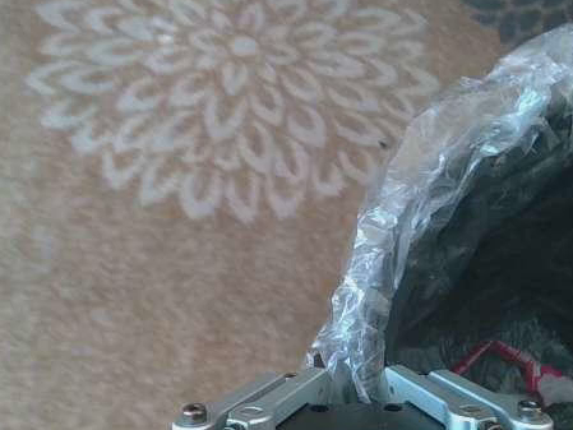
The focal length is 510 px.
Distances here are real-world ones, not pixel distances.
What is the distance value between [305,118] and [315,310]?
0.716 ft

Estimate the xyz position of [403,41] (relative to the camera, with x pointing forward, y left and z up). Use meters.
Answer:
(0.623, -0.145, 0.213)

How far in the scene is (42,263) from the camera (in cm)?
47.4

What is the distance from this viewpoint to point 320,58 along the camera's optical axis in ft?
1.975

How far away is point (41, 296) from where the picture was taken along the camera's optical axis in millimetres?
461

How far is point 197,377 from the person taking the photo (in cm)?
43.8

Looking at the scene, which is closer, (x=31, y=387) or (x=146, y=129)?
(x=31, y=387)

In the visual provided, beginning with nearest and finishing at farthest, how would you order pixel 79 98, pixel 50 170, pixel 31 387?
pixel 31 387 < pixel 50 170 < pixel 79 98

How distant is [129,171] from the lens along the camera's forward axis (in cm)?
52.1

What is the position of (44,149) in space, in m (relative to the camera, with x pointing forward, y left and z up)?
(0.525, 0.243, 0.065)

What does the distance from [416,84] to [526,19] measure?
0.201 meters

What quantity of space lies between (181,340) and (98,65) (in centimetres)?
32.2

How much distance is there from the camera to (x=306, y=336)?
46.1 cm

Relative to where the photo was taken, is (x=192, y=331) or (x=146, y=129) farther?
(x=146, y=129)

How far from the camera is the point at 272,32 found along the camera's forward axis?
0.614m

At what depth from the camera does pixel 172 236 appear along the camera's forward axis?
0.494 metres

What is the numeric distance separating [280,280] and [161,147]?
0.619ft

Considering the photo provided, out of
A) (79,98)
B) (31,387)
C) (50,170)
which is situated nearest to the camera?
(31,387)

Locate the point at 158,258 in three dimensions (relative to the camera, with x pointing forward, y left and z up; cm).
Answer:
(48.3, 12.0, -4.2)

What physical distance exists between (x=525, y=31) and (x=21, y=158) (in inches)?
24.26

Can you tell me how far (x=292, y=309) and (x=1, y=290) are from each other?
0.262 m

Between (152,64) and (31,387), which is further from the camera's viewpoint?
(152,64)

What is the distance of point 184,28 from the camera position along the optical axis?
60.6cm
